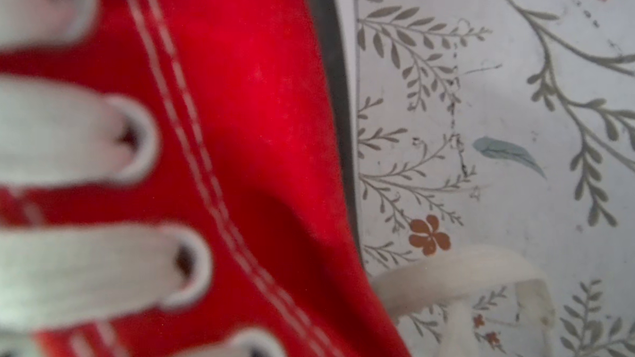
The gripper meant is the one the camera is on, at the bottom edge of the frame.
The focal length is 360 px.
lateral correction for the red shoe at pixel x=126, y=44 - left
